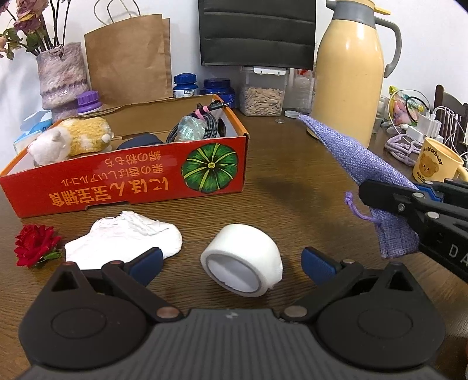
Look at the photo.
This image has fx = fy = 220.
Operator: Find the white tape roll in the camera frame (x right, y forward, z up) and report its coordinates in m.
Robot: (0.006, 0.124, -0.038)
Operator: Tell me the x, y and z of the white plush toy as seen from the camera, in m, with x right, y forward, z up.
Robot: (-0.226, 0.246, 0.084)
